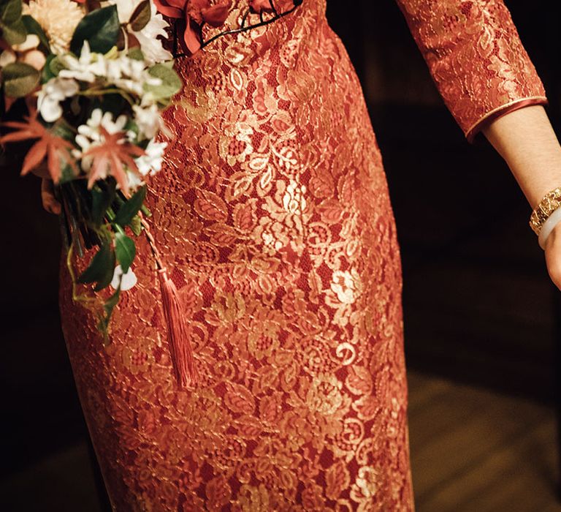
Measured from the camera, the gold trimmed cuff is 1.85 m away.
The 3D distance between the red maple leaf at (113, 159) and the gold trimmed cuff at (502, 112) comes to 0.64 m.
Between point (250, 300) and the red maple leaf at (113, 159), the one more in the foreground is the red maple leaf at (113, 159).
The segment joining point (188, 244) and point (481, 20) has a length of 0.49 m.
